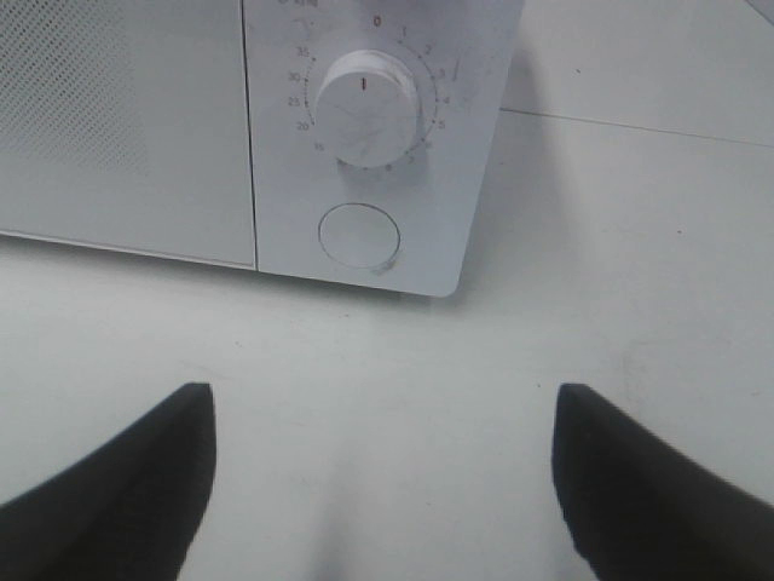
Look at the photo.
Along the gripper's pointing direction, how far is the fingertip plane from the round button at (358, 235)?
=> about 14.9 centimeters
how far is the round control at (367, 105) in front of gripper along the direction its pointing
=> about 11.1 centimeters
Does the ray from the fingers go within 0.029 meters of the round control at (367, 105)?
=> no
